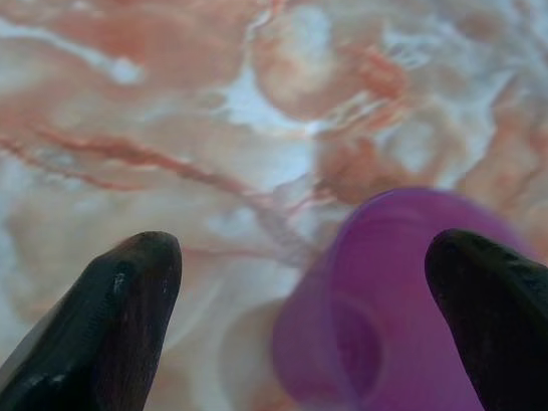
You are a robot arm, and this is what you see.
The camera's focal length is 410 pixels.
Determine whether the spot at x=183, y=226 or the spot at x=502, y=155 is closer to the camera. Return JSON. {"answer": "spot at x=183, y=226"}
What's nearer the camera in this picture, the spot at x=157, y=299 or the spot at x=254, y=137? Return JSON. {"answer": "spot at x=157, y=299"}
Distance of the spot at x=219, y=285 from camera < 80 mm? Return JSON. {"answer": false}
